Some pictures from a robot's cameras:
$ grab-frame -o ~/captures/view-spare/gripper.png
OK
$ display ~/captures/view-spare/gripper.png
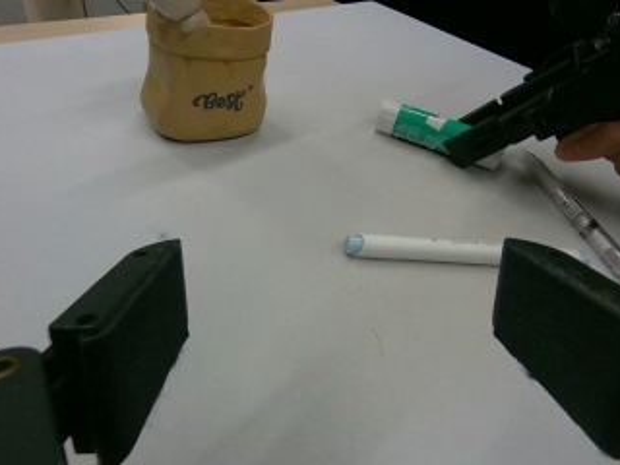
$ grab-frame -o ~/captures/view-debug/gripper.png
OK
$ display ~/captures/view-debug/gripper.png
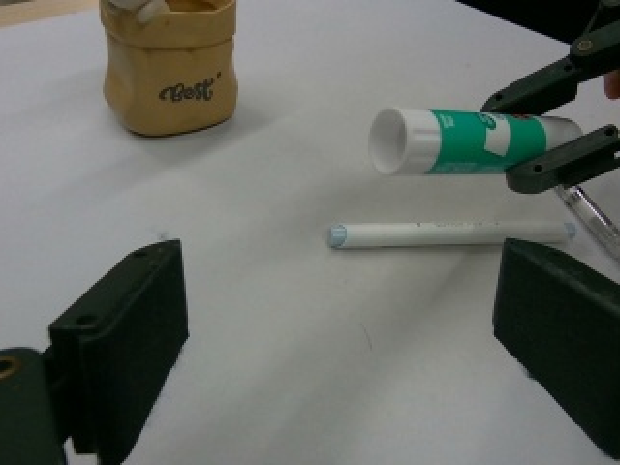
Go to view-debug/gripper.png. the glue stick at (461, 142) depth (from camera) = 15.0 centimeters.
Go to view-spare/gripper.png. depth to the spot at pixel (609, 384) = 7.0 centimeters.
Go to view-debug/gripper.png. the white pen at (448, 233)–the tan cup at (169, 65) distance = 18.0 centimeters.
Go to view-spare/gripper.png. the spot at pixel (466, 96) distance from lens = 42.6 centimeters.
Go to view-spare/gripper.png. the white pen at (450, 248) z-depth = 22.9 centimeters.
